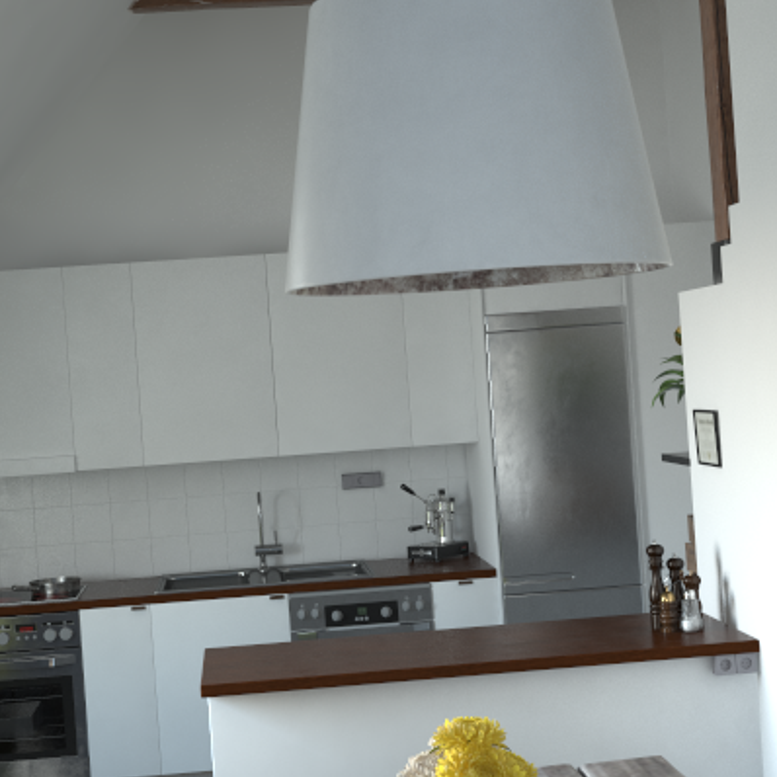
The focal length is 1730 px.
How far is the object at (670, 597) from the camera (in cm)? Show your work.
Opposite edges: (674, 562), (668, 630)
Actual size: about 21.7 cm
Size in pixels = sqrt((674 - 668)^2 + (630 - 562)^2) = 68 px
Depth = focal length * actual size / size in pixels = 1730 * 21.7 / 68 = 552.1 cm
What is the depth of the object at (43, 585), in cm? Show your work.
Opposite edges: (12, 588), (82, 583)
Actual size: about 31.5 cm
Size in pixels = sqrt((82 - 12)^2 + (588 - 583)^2) = 70 px
Depth = focal length * actual size / size in pixels = 1730 * 31.5 / 70 = 778.5 cm
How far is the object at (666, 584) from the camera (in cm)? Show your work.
Opposite edges: (662, 546), (666, 631)
Actual size: about 27.4 cm
Size in pixels = sqrt((666 - 662)^2 + (631 - 546)^2) = 85 px
Depth = focal length * actual size / size in pixels = 1730 * 27.4 / 85 = 557.7 cm
